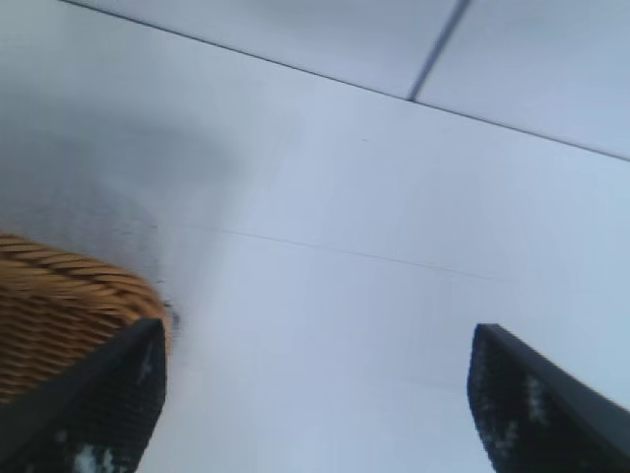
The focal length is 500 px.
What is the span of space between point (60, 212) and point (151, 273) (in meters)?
0.071

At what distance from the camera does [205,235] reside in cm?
32.2

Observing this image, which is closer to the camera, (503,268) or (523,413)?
(523,413)

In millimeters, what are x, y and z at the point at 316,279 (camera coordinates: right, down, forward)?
(-1, 34, 319)

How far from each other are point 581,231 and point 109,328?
0.302 meters

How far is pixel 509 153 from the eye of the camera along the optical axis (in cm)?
33.0

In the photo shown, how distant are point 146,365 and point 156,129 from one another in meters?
0.254

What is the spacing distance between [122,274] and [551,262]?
0.833 feet

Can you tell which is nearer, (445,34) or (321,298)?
(445,34)

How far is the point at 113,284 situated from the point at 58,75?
18.6 cm

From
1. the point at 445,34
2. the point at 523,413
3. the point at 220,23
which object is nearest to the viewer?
the point at 523,413

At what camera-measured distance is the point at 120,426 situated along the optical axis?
9.7 centimetres

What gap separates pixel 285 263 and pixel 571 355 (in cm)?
18.6

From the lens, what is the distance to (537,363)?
98 mm

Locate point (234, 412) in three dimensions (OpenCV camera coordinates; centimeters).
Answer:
(-5.1, 11.3, 30.9)

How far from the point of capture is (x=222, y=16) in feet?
1.013

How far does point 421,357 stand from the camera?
0.313 metres

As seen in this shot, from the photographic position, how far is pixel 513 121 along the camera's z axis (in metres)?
0.331

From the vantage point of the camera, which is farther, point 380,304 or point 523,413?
point 380,304

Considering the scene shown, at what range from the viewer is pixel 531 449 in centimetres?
9.3

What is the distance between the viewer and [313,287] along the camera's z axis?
31.8 centimetres

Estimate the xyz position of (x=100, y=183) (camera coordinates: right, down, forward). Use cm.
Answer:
(-14.1, -2.8, 32.8)

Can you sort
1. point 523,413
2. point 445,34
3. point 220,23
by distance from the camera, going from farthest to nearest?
point 220,23
point 445,34
point 523,413
